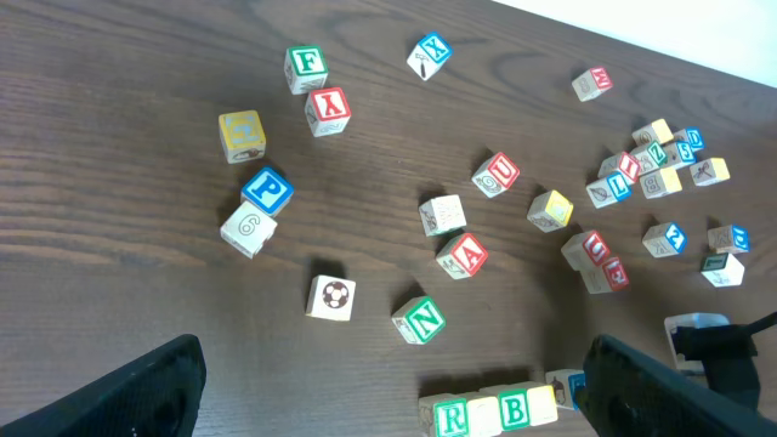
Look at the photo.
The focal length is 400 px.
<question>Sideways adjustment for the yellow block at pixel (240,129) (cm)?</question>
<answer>11.9 centimeters to the left.</answer>
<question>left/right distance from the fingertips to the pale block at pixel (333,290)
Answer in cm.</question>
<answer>Probably 4.5 centimeters to the left.</answer>
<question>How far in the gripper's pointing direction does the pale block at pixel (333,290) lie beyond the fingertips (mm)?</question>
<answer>The pale block at pixel (333,290): 178 millimeters.</answer>
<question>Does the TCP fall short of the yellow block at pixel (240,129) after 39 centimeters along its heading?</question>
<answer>no</answer>
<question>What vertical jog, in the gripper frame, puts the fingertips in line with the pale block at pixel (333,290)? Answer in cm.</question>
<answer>You'd move 11.1 centimeters down.</answer>
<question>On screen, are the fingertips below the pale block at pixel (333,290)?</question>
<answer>Yes.</answer>
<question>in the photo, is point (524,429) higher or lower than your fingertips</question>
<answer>Point (524,429) is lower in the photo.</answer>
